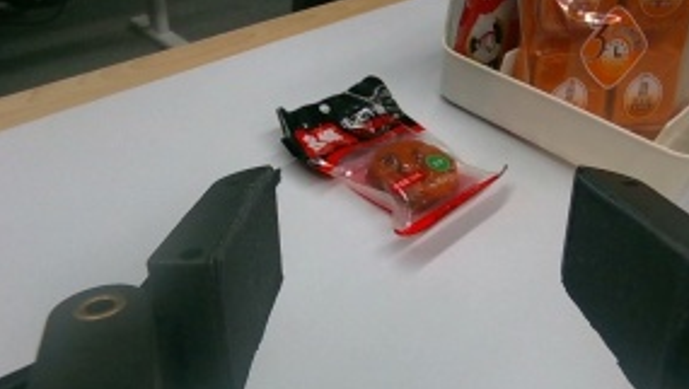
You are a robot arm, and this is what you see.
### Say how far pixel x=687, y=170 is from the small packet at x=392, y=158. Reply in plain English.
The distance is about 20.6 centimetres.

### How far from the camera would you say pixel x=404, y=10 is? Reply in plain English.
Its depth is about 62.6 centimetres.

### Find the distance between the small packet at x=392, y=158 and the camera. Reply in plain English.
36.3 centimetres, roughly.

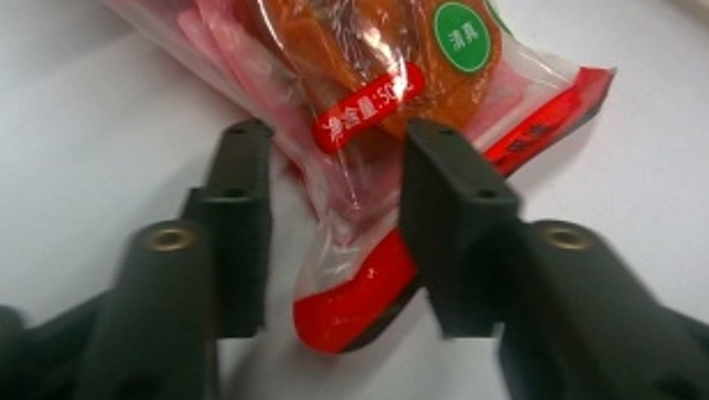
### Say how far pixel x=88, y=60 is from the packet at x=371, y=33. Reply in plain English.
The distance is about 6.7 centimetres.

### How far from the camera would you say pixel x=54, y=375 is? Reply in plain English.
Its depth is about 5.4 centimetres.

### Find the distance between the packet at x=371, y=33 and the camera. Reply in plain English.
9.8 centimetres, roughly.

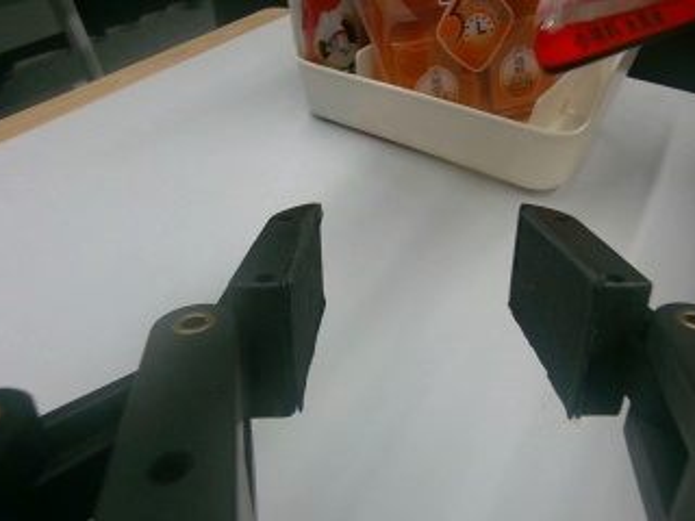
### Say how far pixel x=535, y=463 is from the bin at x=474, y=135. Reply in plain English.
The distance is about 20.1 centimetres.

### How far from the camera would you say the bin at x=474, y=135 is? Reply in plain English.
Its depth is about 30.2 centimetres.

### Find the distance between pixel x=461, y=116 and the camera. Reply in plain English.
29.9 centimetres, roughly.

